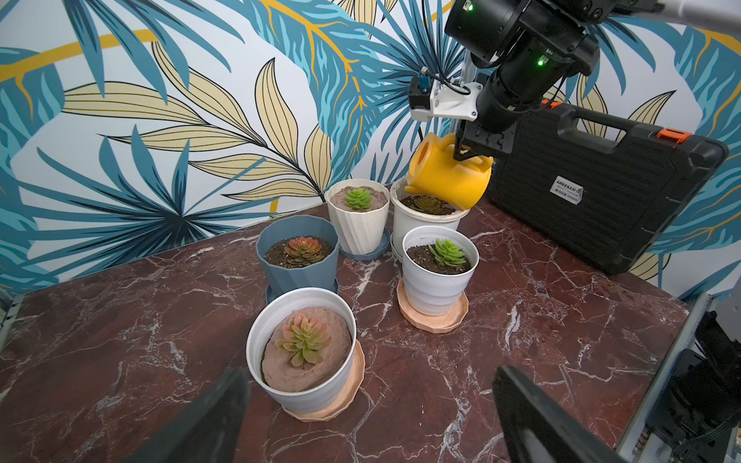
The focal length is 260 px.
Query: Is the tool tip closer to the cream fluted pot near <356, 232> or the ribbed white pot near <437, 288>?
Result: the ribbed white pot
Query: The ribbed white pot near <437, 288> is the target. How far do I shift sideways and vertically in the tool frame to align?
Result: right by 4.2 inches, then down by 7.0 inches
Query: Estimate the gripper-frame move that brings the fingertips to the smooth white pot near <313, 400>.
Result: left by 2.5 inches, then down by 7.8 inches, then forward by 4.5 inches
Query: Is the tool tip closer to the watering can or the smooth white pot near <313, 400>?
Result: the smooth white pot
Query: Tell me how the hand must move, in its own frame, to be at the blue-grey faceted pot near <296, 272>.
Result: left by 4.3 inches, then down by 5.5 inches, then forward by 10.1 inches
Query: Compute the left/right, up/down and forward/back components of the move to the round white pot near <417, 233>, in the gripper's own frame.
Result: right by 3.6 inches, then down by 5.5 inches, then forward by 14.9 inches
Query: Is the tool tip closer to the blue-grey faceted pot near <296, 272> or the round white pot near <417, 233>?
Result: the blue-grey faceted pot
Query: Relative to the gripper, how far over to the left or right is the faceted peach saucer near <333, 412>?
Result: left by 2.0 inches
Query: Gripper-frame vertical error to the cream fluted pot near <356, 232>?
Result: down by 6.3 inches
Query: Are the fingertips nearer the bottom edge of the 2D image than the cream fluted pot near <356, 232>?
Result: yes
